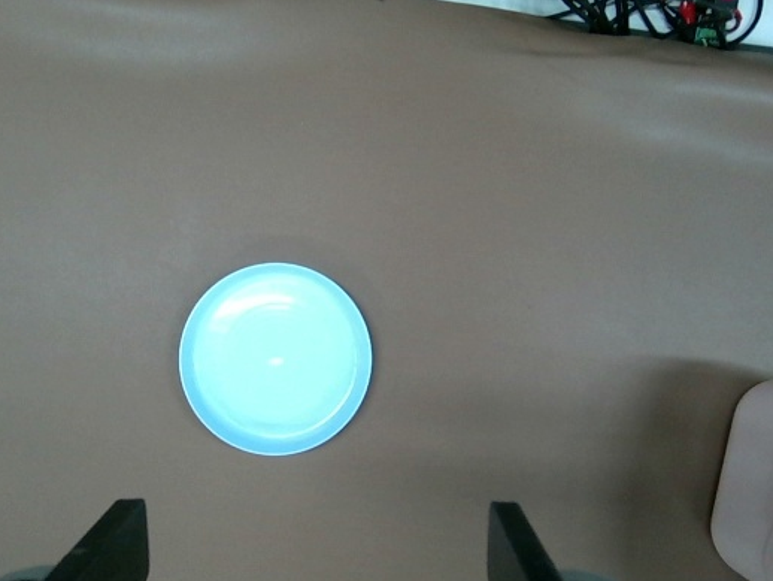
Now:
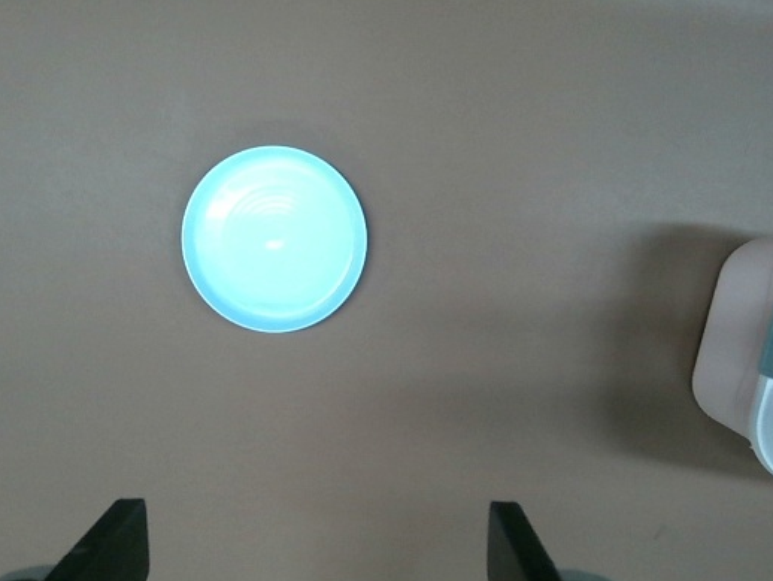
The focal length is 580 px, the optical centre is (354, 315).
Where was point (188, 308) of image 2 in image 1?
[180, 423]
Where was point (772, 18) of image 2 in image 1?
[770, 166]
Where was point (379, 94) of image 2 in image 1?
[390, 217]
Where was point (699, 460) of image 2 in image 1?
out of view
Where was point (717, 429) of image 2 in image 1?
[739, 580]
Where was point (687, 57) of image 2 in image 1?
[692, 197]
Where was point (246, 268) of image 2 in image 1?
[244, 384]
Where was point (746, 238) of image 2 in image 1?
[761, 378]
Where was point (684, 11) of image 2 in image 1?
[687, 154]
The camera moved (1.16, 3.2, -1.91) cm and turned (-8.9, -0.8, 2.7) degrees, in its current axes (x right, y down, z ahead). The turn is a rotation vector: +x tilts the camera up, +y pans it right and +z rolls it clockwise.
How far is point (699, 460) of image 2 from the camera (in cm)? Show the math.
In image 1: out of view, so can't triangulate
Estimated depth ≈ 62.8 cm
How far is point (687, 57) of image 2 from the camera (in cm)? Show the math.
In image 1: (692, 197)
Lens distortion: small
Without the rotation = (692, 197) rotated by (8.9, 0.8, -2.7) degrees = (711, 81)
Disparity in x = 711 − 687 = 24 px
Pixels from centre = 711 − 354 = 357 px
Depth = (focal length × move right − pixels from centre × move ahead) ÷ disparity = (580 × 1.16 − 357 × (-1.91)) ÷ 24 = (672.8 − (-681.87)) ÷ 24 = 1354.67 ÷ 24 = 56.4 cm
